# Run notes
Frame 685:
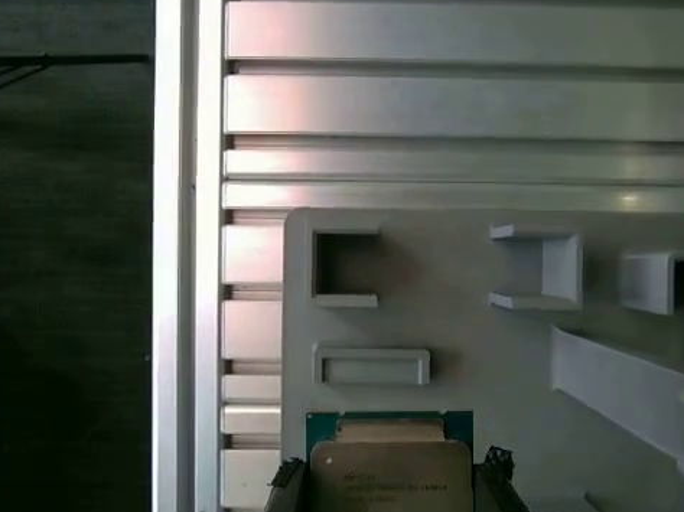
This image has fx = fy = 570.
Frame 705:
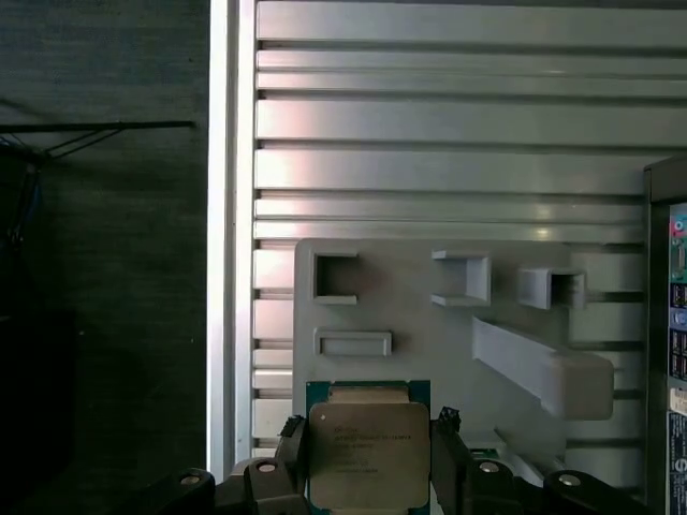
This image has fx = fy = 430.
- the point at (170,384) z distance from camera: 115.0 cm
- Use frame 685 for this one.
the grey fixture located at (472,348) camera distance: 29.6 cm
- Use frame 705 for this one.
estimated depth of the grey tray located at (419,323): 33.3 cm
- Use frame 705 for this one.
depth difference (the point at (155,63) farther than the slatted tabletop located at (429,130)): 82.1 cm
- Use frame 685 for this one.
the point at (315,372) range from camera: 28.5 cm
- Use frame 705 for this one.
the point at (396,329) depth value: 33.3 cm
